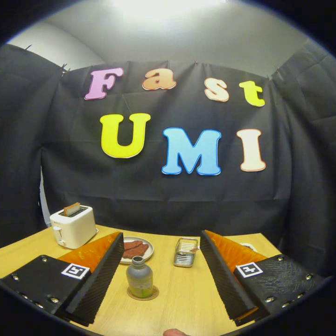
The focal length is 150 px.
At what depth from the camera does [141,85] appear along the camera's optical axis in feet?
2.786

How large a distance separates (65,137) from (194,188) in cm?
92.9

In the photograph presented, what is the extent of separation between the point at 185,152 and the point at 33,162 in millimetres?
1088

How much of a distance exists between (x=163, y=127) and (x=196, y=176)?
0.357 m

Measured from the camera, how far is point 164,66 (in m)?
0.842

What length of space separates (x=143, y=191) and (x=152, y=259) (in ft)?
1.412

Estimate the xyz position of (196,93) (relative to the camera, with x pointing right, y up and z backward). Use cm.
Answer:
(17.7, 52.2, -82.1)

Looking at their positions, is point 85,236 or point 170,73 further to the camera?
point 170,73

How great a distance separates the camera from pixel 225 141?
2.620 ft

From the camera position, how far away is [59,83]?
34.62 inches

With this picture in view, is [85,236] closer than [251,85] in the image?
Yes

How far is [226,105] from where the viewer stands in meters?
0.806

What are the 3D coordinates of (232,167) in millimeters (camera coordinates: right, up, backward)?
(350, 7, -785)

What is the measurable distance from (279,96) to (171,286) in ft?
4.322

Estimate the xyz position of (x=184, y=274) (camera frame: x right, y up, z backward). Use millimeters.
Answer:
(58, -399, -382)

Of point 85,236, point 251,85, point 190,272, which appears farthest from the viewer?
point 251,85

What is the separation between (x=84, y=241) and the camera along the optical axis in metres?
0.518

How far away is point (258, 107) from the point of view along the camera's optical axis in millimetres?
790

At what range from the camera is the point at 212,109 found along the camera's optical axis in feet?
2.665

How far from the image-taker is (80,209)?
0.595m

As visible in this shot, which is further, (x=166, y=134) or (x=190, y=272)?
(x=166, y=134)

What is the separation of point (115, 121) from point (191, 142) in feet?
1.554

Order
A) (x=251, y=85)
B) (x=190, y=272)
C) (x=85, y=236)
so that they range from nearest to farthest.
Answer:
(x=190, y=272), (x=85, y=236), (x=251, y=85)
